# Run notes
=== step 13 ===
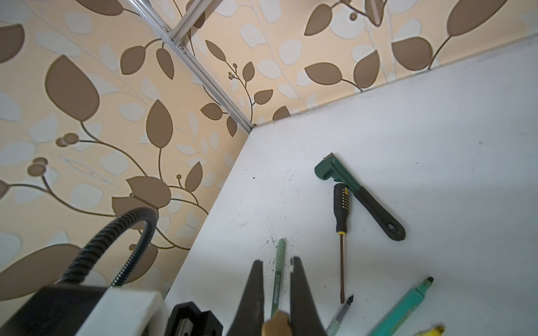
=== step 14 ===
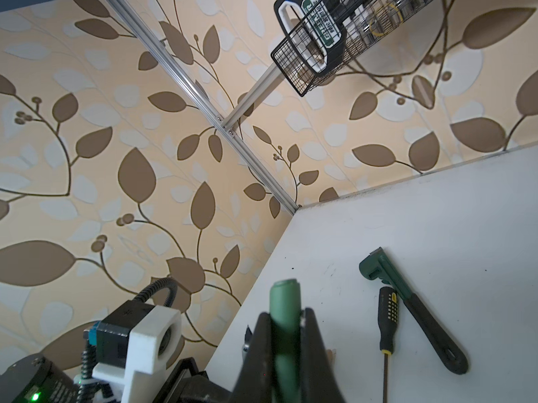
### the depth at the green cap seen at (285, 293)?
It's about 8.8 centimeters away.

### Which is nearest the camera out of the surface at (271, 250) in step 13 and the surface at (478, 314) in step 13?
Pretty sure it's the surface at (478, 314) in step 13.

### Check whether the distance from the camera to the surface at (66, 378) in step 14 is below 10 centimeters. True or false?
False

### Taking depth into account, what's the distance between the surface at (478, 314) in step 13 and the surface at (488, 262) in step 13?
It's about 5.7 centimeters.

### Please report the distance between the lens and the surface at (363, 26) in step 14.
Close to 30.1 centimeters.

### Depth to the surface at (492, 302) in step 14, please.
27.7 centimeters, roughly.

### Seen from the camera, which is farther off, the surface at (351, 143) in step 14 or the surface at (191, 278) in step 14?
The surface at (191, 278) in step 14 is farther.

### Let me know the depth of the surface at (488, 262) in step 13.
About 22.6 centimeters.

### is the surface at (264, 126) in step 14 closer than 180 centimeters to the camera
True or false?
True

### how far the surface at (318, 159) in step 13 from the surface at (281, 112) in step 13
Estimated: 33.7 centimeters.

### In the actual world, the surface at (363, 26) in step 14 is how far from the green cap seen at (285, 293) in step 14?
Straight line: 36.1 centimeters.

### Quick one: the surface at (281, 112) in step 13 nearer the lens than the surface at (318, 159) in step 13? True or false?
False

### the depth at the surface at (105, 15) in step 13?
54.5 centimeters, roughly.

